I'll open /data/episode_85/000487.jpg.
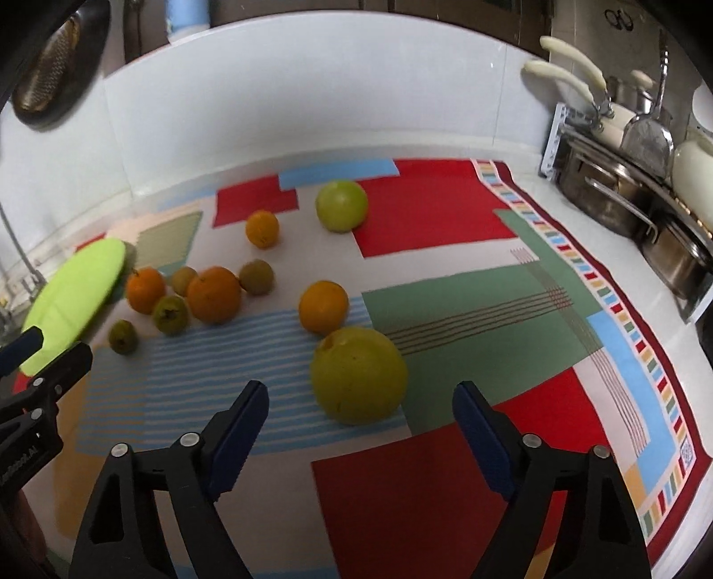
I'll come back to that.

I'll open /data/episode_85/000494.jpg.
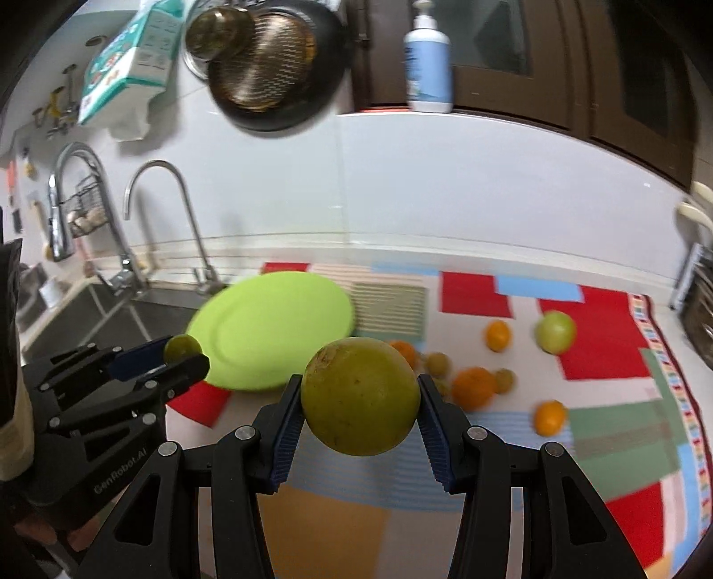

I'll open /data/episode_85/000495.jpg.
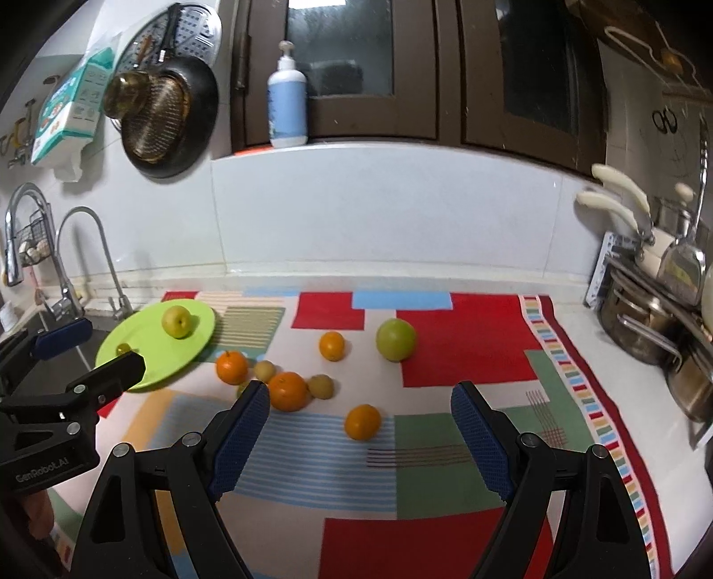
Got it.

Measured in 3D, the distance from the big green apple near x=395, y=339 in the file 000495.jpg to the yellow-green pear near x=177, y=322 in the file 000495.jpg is 0.305 m.
